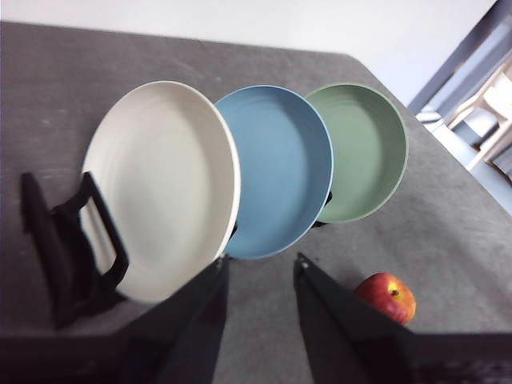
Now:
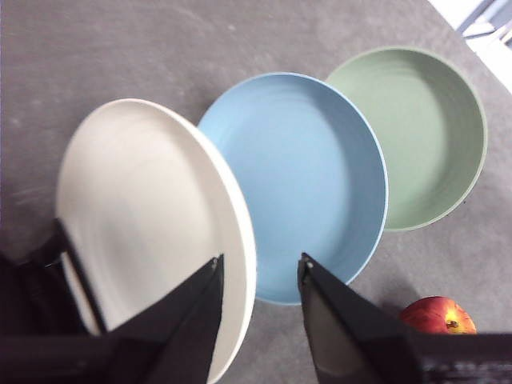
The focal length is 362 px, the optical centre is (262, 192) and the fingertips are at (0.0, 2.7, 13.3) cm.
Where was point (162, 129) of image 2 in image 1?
[179, 108]
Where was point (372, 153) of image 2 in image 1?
[325, 146]
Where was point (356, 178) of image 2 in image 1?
[312, 164]
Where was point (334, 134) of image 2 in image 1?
[298, 132]
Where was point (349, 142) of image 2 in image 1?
[308, 137]
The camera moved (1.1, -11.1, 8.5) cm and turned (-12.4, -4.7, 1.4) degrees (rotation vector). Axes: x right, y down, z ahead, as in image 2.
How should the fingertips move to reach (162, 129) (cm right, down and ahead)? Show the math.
Same point in image 1: (179, 108)
Lens distortion: small
Corrected for the turn = (179, 108) rotated by (12.4, 4.7, -1.4) degrees = (202, 24)
Disparity in y = 24 - 129 = -105 px
Pixels from centre = 24 - 192 = -168 px
Depth = (focal length * move down - pixels from centre * move ahead) / disparity = (362 * (-11.1) - (-168) * 8.5) / (-105) = (-4018.2 - (-1428)) / (-105) = -2590.2 / (-105) = 24.7 cm
Right of the camera = (x - centre x) * depth / focal length = (162 - 262) * 24.7 / 362 = -6.8 cm
Down from the camera = (y - centre y) * depth / focal length = (129 - 192) * 24.7 / 362 = -4.3 cm
Offset = (right, down, depth) - fingertips = (-6.8, -4.3, 24.7) - (0.0, 2.7, 13.3) = (-6.8, -7.0, 11.4) cm
Is that point where the fingertips would close? no
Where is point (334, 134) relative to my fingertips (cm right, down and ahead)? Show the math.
Same point in image 1: (298, 132)
Lens distortion: small
Corrected for the turn = (298, 132) rotated by (12.4, 4.7, -1.4) degrees = (329, 44)
Disparity in y = 44 - 134 = -90 px
Pixels from centre = 44 - 192 = -148 px
Depth = (focal length * move down - pixels from centre * move ahead) / disparity = (362 * (-11.1) - (-148) * 8.5) / (-90) = (-4018.2 - (-1258)) / (-90) = -2760.2 / (-90) = 30.7 cm
Right of the camera = (x - centre x) * depth / focal length = (334 - 262) * 30.7 / 362 = 6.1 cm
Down from the camera = (y - centre y) * depth / focal length = (134 - 192) * 30.7 / 362 = -4.9 cm
Offset = (right, down, depth) - fingertips = (6.1, -4.9, 30.7) - (0.0, 2.7, 13.3) = (6.1, -7.6, 17.4) cm
Is that point where the fingertips would close? no
